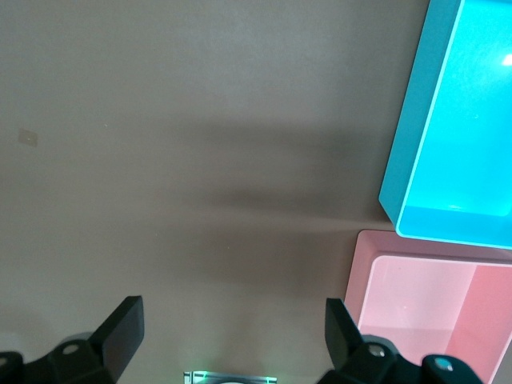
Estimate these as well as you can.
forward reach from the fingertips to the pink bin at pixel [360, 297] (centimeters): 29.6
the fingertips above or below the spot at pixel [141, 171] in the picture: below
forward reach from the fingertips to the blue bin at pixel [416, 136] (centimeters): 23.9
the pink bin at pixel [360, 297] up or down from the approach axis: down
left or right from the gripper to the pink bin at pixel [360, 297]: right
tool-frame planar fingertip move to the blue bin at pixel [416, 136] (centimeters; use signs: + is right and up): 21.4, 10.5
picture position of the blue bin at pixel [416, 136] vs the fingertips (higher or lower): higher
